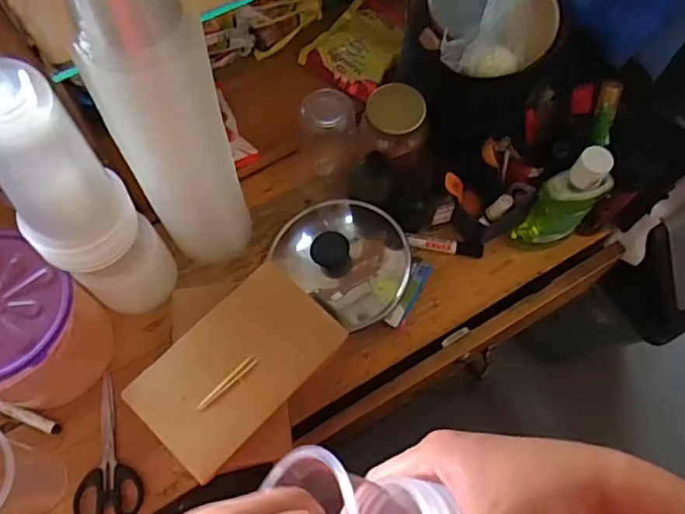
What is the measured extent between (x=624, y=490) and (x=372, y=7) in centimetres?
72.3

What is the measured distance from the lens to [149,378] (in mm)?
517

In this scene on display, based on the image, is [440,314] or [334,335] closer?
[334,335]

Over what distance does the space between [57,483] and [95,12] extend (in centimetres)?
46.4

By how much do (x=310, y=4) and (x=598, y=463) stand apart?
2.176 ft

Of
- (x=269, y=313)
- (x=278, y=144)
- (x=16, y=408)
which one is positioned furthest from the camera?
(x=278, y=144)

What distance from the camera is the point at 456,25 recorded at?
57.1 centimetres

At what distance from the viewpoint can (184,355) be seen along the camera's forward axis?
52.7 cm

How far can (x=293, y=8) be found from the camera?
2.464 feet

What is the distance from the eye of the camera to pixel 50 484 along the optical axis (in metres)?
0.58

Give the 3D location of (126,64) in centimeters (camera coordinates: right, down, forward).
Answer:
(-14.8, -13.2, 39.3)

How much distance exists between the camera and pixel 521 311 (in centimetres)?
68.8

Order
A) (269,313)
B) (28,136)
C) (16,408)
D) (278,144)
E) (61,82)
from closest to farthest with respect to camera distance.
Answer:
(28,136) < (61,82) < (269,313) < (16,408) < (278,144)

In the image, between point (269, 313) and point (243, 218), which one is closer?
point (269, 313)

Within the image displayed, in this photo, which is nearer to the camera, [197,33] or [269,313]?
[197,33]

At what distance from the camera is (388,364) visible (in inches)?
25.45

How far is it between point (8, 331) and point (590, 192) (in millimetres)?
565

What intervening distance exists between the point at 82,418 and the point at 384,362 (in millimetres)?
329

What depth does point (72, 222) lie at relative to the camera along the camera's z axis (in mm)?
480

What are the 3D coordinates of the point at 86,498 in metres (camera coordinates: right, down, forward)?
(-0.258, 0.244, 0.578)

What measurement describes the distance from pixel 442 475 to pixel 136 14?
0.34 meters

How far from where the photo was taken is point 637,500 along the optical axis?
28.3 cm

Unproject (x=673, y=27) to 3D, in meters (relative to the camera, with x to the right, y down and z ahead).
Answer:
(0.301, -0.209, 0.521)
